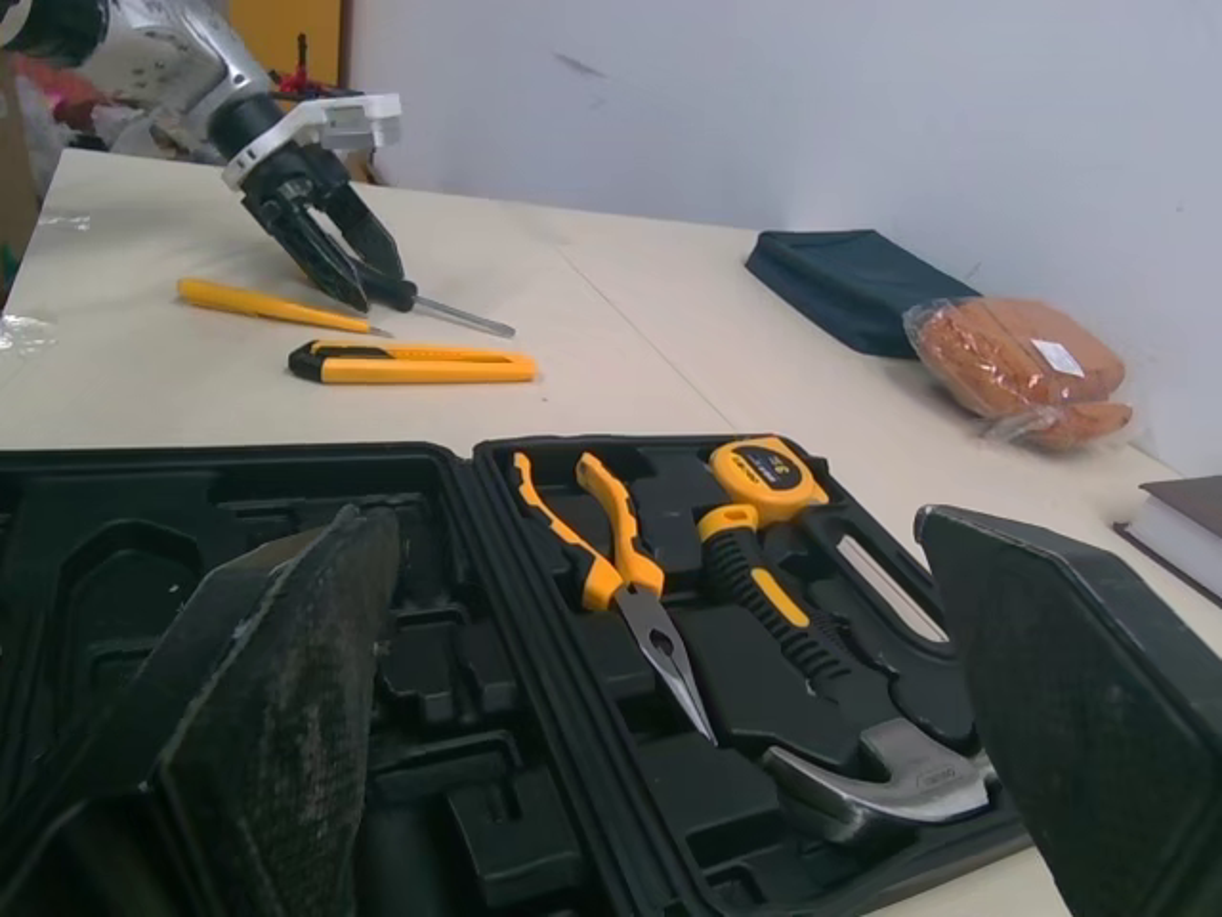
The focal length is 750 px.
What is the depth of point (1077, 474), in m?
0.550
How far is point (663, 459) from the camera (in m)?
0.371
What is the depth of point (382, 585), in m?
0.095
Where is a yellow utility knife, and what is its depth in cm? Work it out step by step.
Position in the image: (325, 362)
Edge pixels: (289, 362), (533, 362)
Size in pixels = 533 − 289 = 244 px
Real size ≈ 14.2 cm
Distance = focal length × real size / size in pixels = 750 × 14.2 / 244 = 43.6 cm
